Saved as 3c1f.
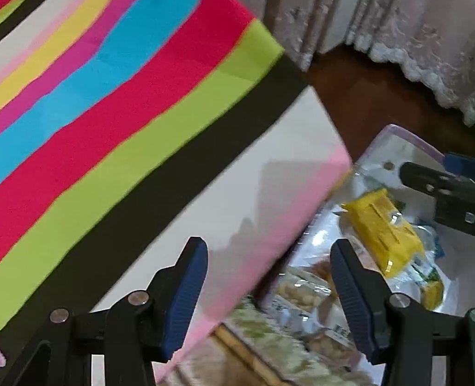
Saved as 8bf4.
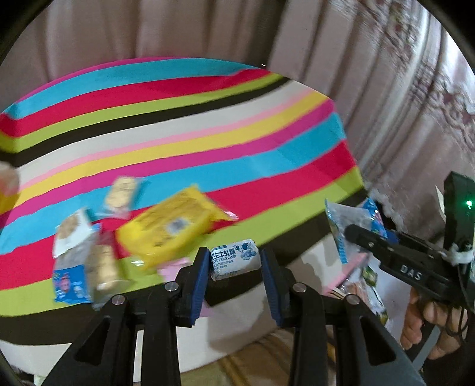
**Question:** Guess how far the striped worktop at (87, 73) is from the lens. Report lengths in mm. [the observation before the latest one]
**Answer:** 267 millimetres.

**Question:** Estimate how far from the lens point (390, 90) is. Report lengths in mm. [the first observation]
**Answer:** It's 1351 millimetres away.

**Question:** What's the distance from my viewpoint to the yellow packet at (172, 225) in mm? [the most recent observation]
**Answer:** Approximately 185 millimetres.

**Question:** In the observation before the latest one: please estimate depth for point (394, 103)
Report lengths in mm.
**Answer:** About 1296 millimetres.

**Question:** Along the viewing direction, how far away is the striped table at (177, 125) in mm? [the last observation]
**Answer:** Maybe 375 millimetres.

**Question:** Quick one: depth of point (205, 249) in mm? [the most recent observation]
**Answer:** Maybe 111 millimetres.

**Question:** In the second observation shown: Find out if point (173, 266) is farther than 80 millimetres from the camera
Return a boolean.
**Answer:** true

